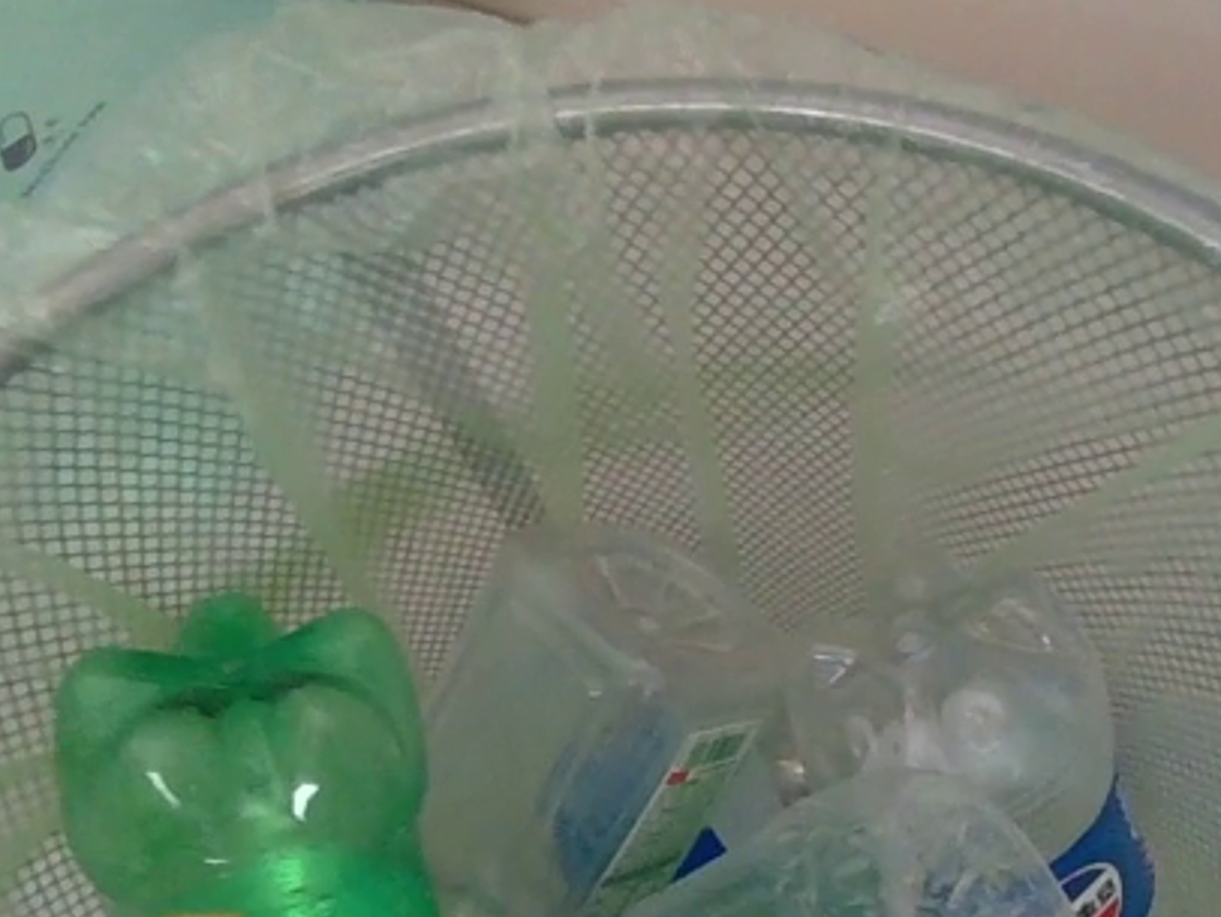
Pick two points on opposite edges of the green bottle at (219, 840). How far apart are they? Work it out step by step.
Physical span ≈ 5.6 cm
Endpoints: (73, 856), (420, 819)
Span in the image = √((420 − 73)² + (856 − 819)²) = 349 px
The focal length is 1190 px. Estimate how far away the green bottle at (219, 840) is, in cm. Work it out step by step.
Depth = focal length × physical span ÷ span in the image = 1190 × 5.6 ÷ 349 = 19.1 cm
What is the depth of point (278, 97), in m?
0.18
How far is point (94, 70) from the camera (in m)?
0.50
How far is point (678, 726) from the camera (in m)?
0.24
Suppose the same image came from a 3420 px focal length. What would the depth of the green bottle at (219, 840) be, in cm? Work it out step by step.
Depth = focal length × physical span ÷ span in the image = 3420 × 5.6 ÷ 349 = 54.9 cm
